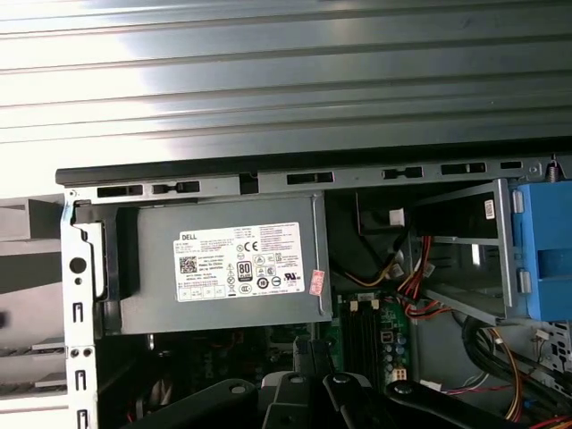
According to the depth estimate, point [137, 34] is 38.2 centimeters from the camera.
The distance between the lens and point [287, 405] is 8.9 centimeters.
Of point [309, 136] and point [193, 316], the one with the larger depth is point [309, 136].
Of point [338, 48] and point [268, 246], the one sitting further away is point [338, 48].
